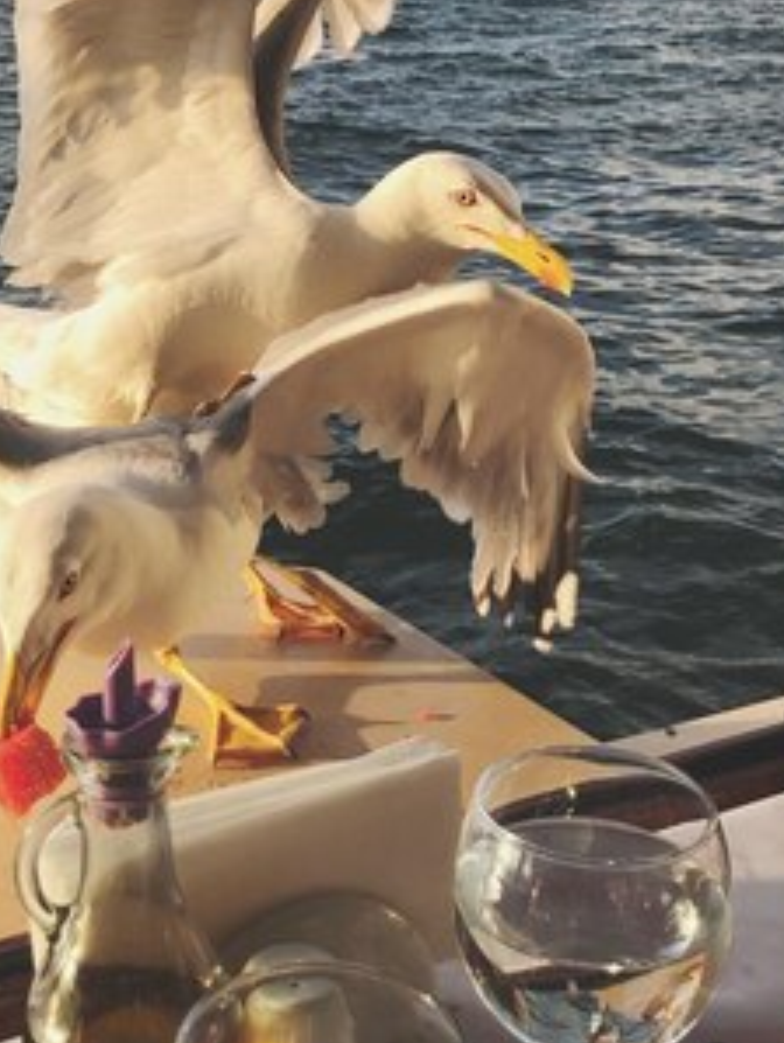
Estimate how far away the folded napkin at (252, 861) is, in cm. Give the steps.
Edge pixels: (49, 838), (456, 856)
Actual size: about 19.9 cm
Size in the image = sqrt((456 - 49)^2 + (856 - 838)^2) = 407 px
Focal length: about 1850 px
Distance = focal length * actual size / size in the image = 1850 * 19.9 / 407 = 90.5 cm
